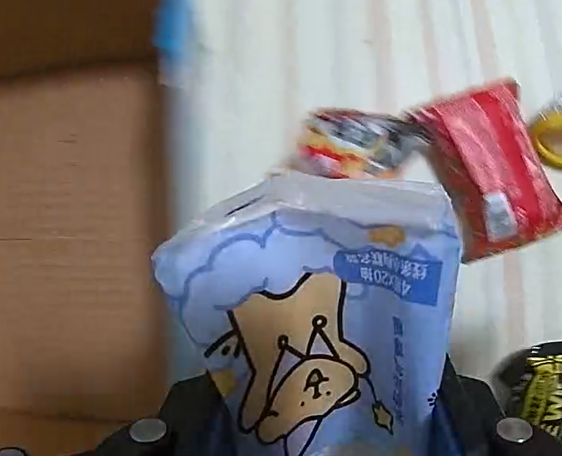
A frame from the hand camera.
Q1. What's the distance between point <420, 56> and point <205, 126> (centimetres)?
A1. 15.9 cm

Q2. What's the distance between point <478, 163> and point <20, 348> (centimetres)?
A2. 32.6 cm

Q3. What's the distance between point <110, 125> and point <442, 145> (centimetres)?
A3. 21.9 cm

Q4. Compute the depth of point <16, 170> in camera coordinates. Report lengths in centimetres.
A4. 30.4 cm

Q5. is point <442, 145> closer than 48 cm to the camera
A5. yep

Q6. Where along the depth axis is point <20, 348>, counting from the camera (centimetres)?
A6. 29.3 cm

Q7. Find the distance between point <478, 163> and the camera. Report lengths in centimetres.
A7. 28.2 cm

